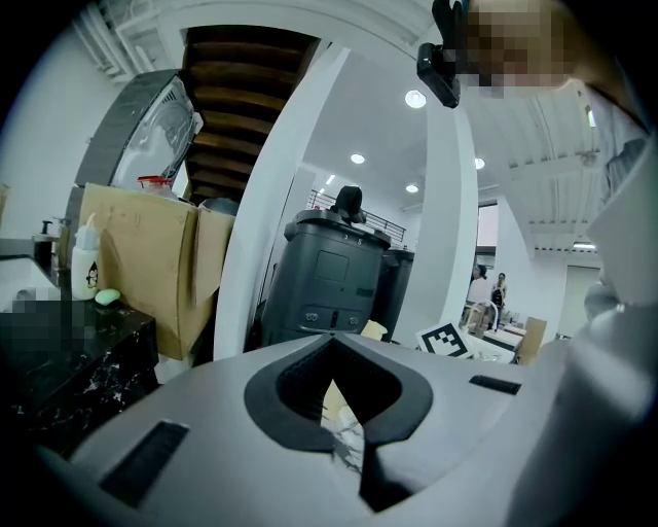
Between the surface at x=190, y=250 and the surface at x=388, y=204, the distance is 7.71 metres.
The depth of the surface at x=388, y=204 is 6.87 metres.
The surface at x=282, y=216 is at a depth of 1.83 metres.
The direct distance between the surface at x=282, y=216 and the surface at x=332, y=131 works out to 4.50 metres.
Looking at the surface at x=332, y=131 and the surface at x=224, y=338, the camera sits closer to the surface at x=224, y=338.
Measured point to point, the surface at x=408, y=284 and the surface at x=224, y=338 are 0.91 metres apart.
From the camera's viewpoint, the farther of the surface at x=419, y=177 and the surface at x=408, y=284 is the surface at x=419, y=177.
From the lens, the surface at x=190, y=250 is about 0.30 metres away.
